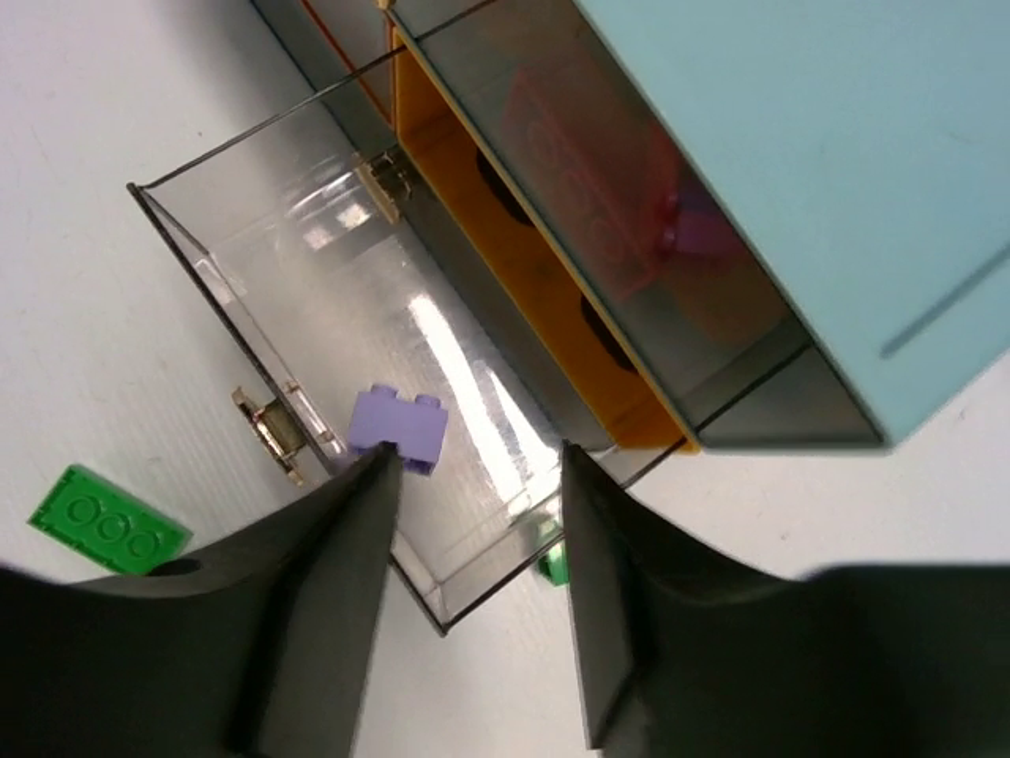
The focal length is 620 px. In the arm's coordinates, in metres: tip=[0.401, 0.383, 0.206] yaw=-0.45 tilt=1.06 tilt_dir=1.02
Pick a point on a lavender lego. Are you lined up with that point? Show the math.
Lavender lego: pixel (415, 425)
Spot straight below the gripper: (431, 472)
Offset right in the picture ≈ -0.013 m
Offset up in the picture ≈ 0.014 m
Picture right, in the arm's axes = (cos(yaw), sin(yaw)) = (cos(-0.45), sin(-0.45)) = (0.900, -0.435)
Picture up, in the arm's axes = (-sin(yaw), cos(yaw)) = (0.435, 0.900)
Move = offset right × picture right + offset up × picture up = -0.013 × (0.900, -0.435) + 0.014 × (0.435, 0.900) = (-0.006, 0.018) m
Target = tip + move = (0.401, 0.383) + (-0.006, 0.018) = (0.395, 0.401) m
Distance to move = √((-0.006)² + 0.018²) = 0.019 m
Lined up (within 0.02 m)? 0.019 < 0.02, so yes
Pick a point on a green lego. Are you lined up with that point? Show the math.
Green lego: pixel (86, 512)
Spot straight below the gripper: (431, 472)
Offset right in the picture ≈ -0.164 m
Offset up in the picture ≈ -0.023 m
Picture right, in the arm's axes = (cos(yaw), sin(yaw)) = (cos(-0.45), sin(-0.45)) = (0.900, -0.435)
Picture up, in the arm's axes = (-sin(yaw), cos(yaw)) = (0.435, 0.900)
Move = offset right × picture right + offset up × picture up = -0.164 × (0.900, -0.435) + (-0.023) × (0.435, 0.900) = (-0.158, 0.051) m
Target = tip + move = (0.401, 0.383) + (-0.158, 0.051) = (0.243, 0.434) m
Distance to move = √((-0.158)² + 0.051²) = 0.166 m
Lined up (within 0.02 m)? 0.166 ≥ 0.02, so no
